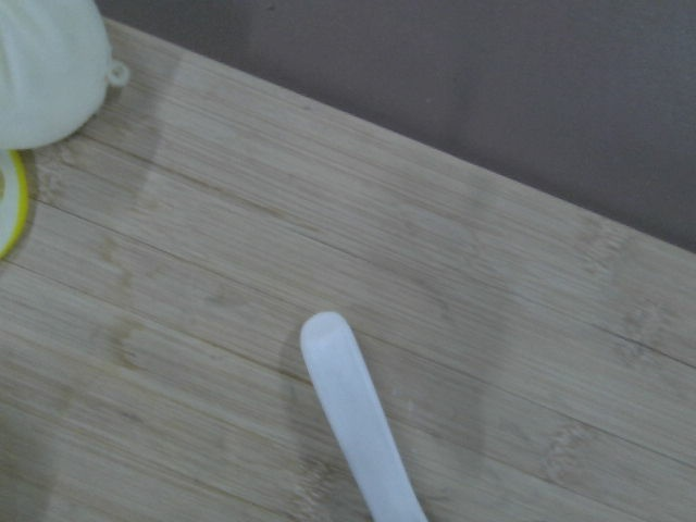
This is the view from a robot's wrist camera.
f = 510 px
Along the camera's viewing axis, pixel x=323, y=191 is 16.4 centimeters out.
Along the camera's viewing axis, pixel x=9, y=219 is 16.1 centimeters out.
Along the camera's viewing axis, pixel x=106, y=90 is 16.2 centimeters out.
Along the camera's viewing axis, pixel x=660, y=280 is 16.5 centimeters out.
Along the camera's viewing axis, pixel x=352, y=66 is 17.4 centimeters out.
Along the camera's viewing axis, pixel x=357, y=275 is 16.6 centimeters out.
